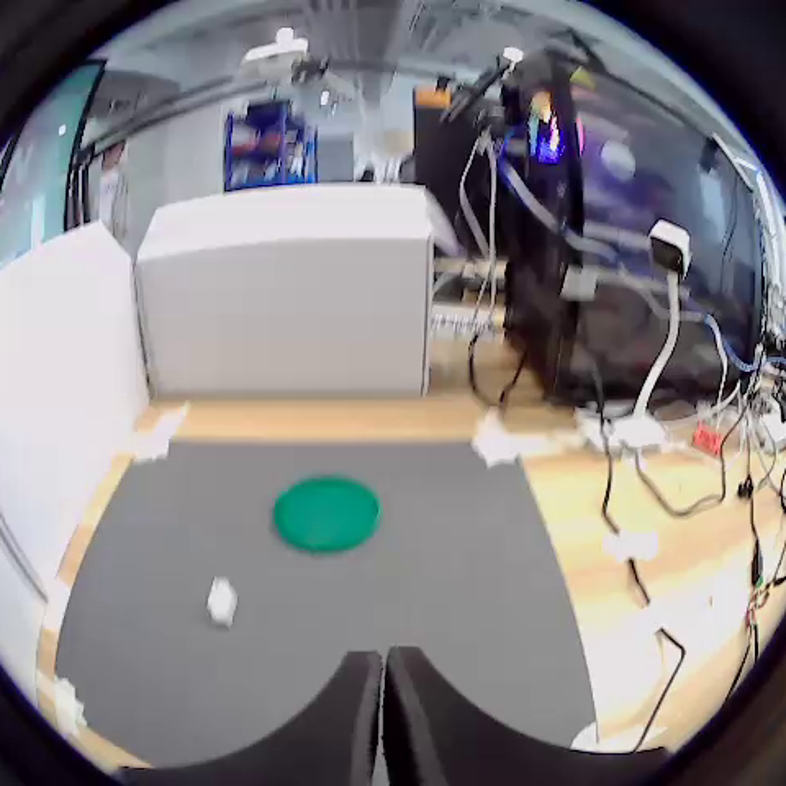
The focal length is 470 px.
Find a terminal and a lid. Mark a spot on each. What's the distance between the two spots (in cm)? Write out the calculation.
Terminal: at (221, 601), depth ≈ 25.8 cm
Lid: at (326, 513), depth ≈ 35.9 cm
Difference in the image plane ≈ 7.4 cm
Depth difference = 35.9 - 25.8 = 10.1 cm
Distance = √(difference in the image plane² + depth difference²) = √(7.4² + 10.1²) = 12.5 cm
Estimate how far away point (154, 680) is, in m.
0.202
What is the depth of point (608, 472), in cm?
39.6
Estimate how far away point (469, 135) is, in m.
0.505
